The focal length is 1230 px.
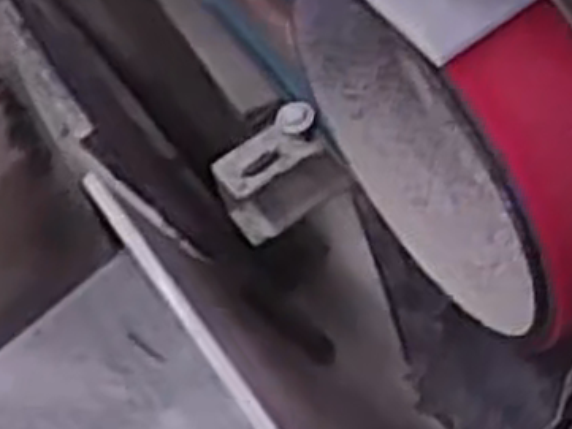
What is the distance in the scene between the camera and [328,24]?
0.84 meters

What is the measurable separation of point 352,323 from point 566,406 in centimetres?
65.4

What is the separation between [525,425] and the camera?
1114 mm

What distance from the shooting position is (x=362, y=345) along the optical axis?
1.43m

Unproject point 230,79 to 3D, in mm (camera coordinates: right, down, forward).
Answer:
(-65, -158, 1449)

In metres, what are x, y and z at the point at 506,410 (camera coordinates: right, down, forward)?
(0.199, 0.178, 1.104)

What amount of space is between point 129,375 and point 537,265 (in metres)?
0.82

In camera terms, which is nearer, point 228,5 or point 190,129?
point 228,5

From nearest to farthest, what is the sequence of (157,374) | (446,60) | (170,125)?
(446,60) < (170,125) < (157,374)

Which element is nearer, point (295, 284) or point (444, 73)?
point (444, 73)

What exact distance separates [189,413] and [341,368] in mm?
178

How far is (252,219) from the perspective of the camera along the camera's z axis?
1033mm

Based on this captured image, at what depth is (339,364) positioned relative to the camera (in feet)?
4.60

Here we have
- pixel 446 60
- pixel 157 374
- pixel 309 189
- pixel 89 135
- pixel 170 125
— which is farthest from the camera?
pixel 157 374

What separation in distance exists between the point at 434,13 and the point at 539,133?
0.09 m

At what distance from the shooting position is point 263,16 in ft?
3.50

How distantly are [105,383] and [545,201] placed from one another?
841mm

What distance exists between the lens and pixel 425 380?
1066mm

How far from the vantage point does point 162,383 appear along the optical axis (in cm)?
140.3

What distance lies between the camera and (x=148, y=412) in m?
1.39

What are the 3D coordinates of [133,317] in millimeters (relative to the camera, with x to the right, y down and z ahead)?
(-174, 118, 1420)

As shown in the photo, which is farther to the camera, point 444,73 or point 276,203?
point 276,203

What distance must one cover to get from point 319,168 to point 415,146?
136mm
